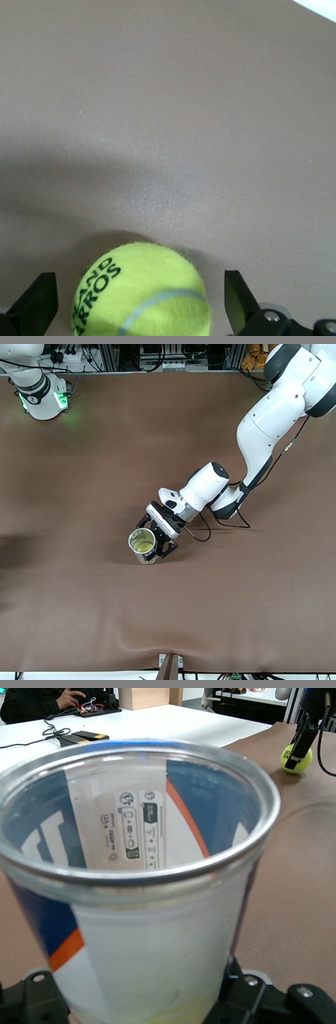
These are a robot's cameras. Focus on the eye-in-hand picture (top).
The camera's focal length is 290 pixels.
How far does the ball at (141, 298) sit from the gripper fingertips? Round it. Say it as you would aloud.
five centimetres
